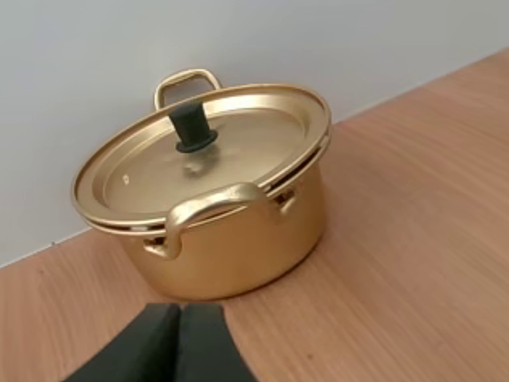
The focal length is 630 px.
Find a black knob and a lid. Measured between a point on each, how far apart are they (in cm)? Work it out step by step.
Black knob: at (187, 116), depth ≈ 37.8 cm
Lid: at (224, 137), depth ≈ 39.1 cm
Gap in the image plane ≈ 2.5 cm
Depth gap = 39.1 - 37.8 = 1.3 cm
Total distance = sqrt(gap in the image plane^2 + depth gap^2) = sqrt(2.5^2 + 1.3^2) = 2.8 cm
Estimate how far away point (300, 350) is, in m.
0.322
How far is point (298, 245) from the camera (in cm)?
37.0
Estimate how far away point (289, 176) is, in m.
0.337
